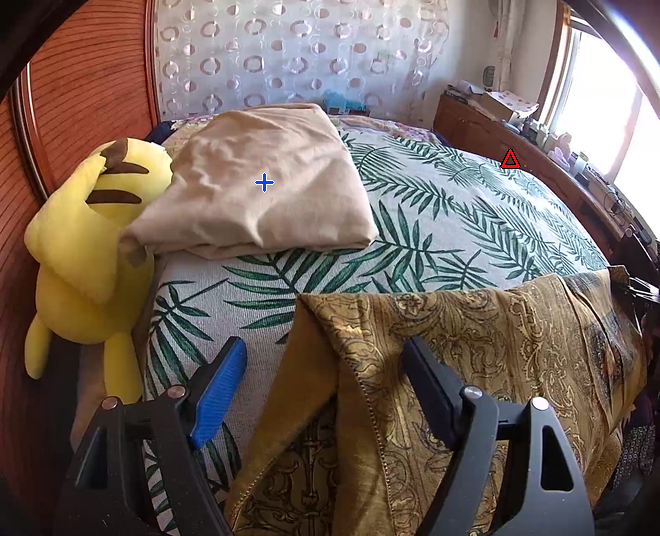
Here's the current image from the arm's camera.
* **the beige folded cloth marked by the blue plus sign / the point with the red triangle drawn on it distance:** 177.5 centimetres.
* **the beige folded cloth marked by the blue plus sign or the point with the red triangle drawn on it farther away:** The point with the red triangle drawn on it.
